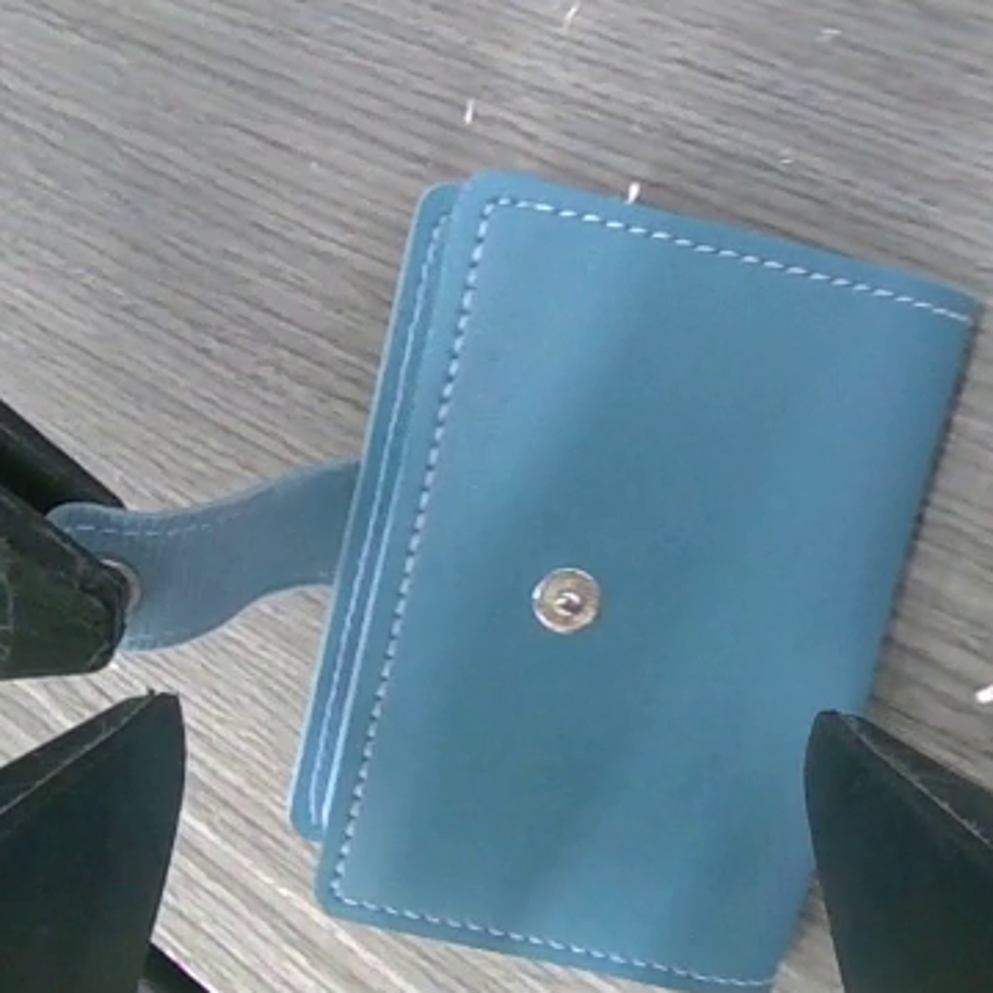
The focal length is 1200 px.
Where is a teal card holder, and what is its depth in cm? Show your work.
Pixel: (608, 536)
Edge pixels: (373, 922), (579, 192)
Span in the image = √((579 - 373)² + (922 - 192)²) = 759 px
Actual span ≈ 10.3 cm
Depth = focal length · actual span / span in the image = 1200 · 10.3 / 759 = 16.3 cm
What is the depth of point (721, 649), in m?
0.164
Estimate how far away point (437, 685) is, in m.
0.163
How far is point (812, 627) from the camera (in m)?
0.164
